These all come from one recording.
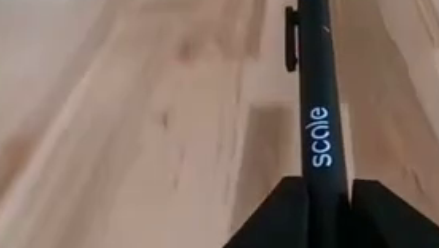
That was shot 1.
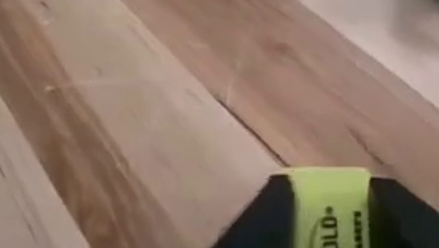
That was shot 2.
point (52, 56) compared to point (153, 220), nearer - Point (153, 220).
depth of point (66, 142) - 5 inches.
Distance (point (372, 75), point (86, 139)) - 3 inches.
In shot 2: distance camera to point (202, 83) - 6 inches.
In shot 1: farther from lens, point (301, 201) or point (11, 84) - Point (11, 84).
